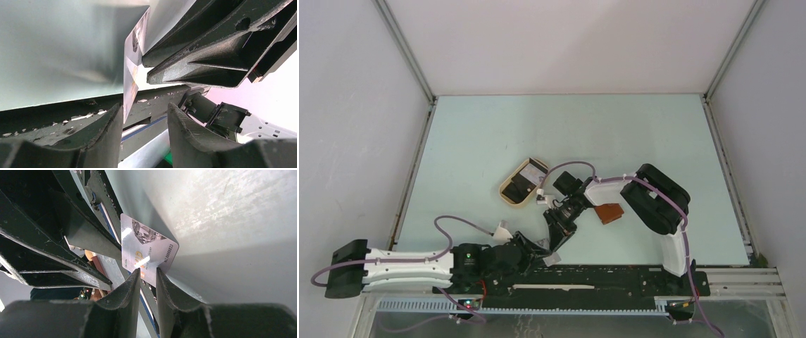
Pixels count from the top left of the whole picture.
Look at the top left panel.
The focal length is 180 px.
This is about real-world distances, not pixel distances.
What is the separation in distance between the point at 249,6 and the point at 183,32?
2.03 inches

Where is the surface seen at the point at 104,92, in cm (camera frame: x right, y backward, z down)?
(-3.7, -15.2, 0.7)

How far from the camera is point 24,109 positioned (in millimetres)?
100

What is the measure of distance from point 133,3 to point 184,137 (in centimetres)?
9.1

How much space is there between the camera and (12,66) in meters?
0.081

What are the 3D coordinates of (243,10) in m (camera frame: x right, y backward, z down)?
(0.061, -0.117, -0.047)

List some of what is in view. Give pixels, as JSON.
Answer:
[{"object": "card", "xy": [131, 69]}]

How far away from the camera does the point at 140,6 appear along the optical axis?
130 mm

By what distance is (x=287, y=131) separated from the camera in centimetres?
37.6

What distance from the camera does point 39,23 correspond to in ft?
0.264

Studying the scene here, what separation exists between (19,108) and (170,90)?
0.241m

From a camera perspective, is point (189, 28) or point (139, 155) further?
point (139, 155)

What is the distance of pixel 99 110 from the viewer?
15.9cm

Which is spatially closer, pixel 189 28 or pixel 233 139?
pixel 189 28

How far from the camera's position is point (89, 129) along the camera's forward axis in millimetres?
92

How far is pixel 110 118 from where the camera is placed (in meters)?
0.109

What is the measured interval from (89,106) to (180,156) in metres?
0.090

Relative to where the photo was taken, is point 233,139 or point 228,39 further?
point 233,139
